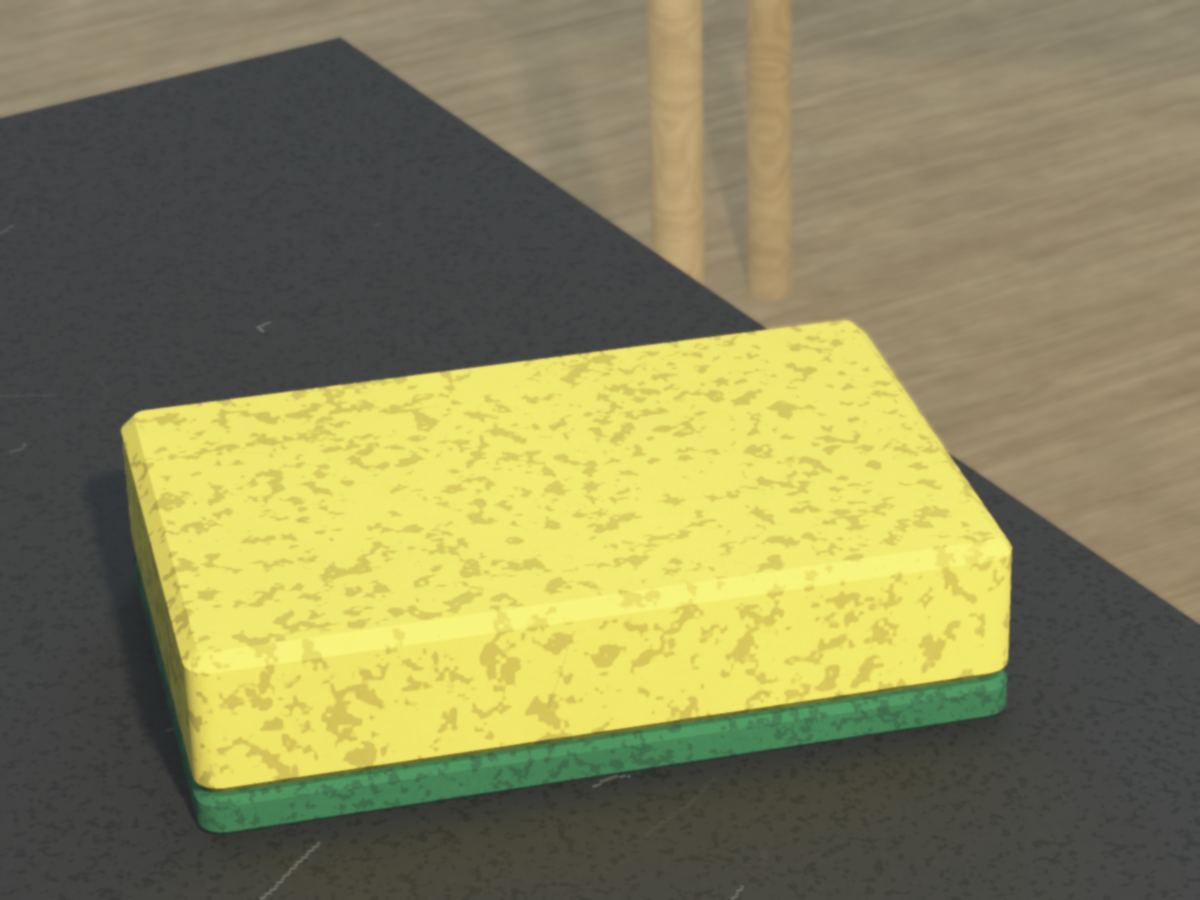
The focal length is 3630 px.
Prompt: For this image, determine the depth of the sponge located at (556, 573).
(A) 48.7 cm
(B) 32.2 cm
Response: (A) 48.7 cm

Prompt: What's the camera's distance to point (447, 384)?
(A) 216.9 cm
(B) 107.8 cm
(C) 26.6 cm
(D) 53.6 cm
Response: (D) 53.6 cm

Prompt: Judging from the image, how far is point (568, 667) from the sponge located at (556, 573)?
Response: 1.3 cm.

